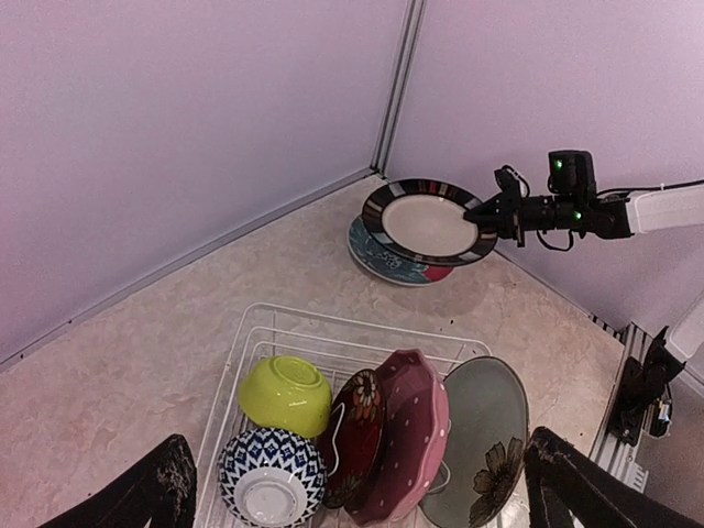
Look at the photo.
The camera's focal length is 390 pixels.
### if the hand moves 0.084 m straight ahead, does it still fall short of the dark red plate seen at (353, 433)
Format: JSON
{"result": true}

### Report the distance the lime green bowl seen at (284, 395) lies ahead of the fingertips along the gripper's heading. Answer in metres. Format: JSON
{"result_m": 0.221}

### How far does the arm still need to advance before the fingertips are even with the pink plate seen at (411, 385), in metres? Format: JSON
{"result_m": 0.213}

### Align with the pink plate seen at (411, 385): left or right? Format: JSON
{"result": "right"}

